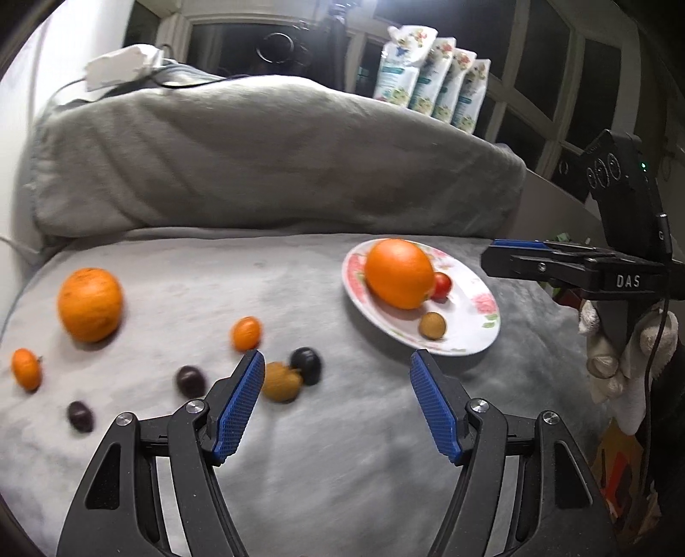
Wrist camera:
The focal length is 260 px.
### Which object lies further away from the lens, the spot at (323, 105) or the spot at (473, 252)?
spot at (473, 252)

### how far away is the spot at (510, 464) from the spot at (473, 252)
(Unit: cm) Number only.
36.0

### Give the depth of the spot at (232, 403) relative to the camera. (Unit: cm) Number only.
7.8

